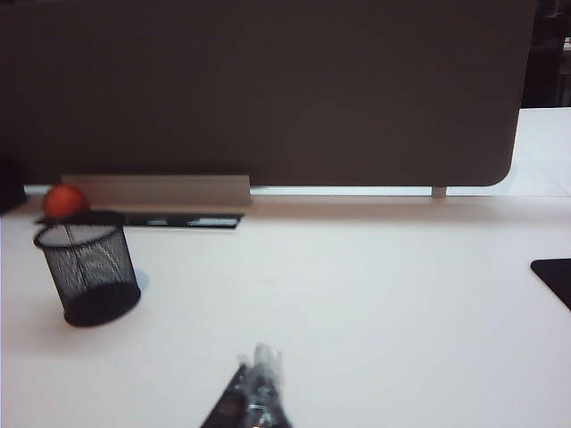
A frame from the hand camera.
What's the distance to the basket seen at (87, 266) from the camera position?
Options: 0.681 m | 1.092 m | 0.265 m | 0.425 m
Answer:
0.425 m
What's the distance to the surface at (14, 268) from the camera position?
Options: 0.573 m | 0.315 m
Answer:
0.573 m
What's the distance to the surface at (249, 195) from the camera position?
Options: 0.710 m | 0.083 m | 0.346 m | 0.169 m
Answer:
0.710 m
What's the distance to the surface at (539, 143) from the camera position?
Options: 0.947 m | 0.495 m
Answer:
0.947 m
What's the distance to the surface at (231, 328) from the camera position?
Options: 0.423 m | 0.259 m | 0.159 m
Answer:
0.423 m
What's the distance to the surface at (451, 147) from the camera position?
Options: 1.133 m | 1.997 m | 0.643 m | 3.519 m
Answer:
0.643 m
